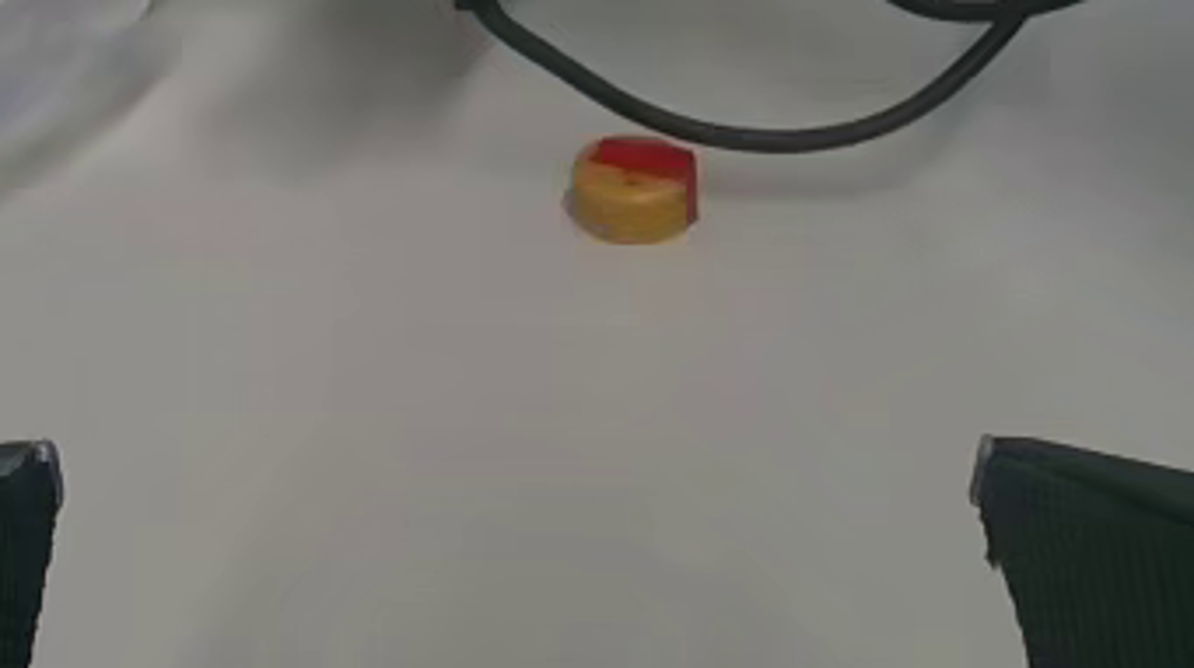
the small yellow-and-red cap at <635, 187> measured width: 3cm
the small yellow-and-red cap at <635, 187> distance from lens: 31cm
